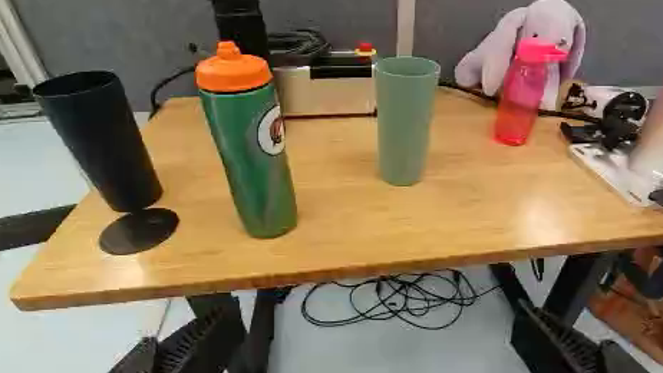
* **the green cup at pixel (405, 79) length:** 7.3 inches
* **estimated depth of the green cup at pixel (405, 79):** 16.9 inches
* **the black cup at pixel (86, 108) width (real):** 3.2 inches
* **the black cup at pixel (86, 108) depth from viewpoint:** 15.2 inches
